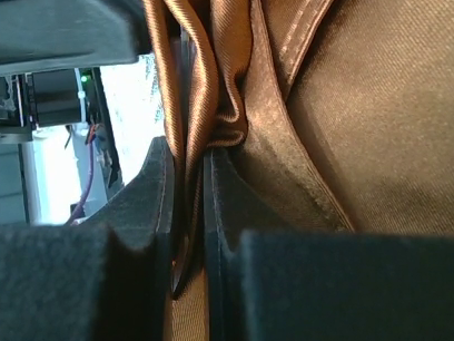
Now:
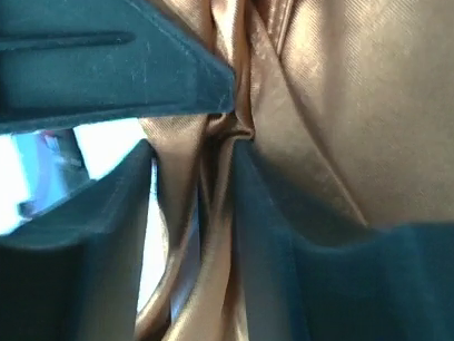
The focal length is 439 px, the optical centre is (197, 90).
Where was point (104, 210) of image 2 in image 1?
on the gripper
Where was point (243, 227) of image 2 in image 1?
on the gripper
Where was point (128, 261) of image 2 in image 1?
on the gripper
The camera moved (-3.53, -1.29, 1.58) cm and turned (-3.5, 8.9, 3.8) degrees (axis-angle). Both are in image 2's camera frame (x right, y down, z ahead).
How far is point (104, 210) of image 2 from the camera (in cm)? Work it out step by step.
Same point in image 1: it moves with the camera, so can't triangulate
Depth ≈ 8.5 cm
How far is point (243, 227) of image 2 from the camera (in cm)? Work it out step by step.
Same point in image 1: it moves with the camera, so can't triangulate
Depth ≈ 10.7 cm
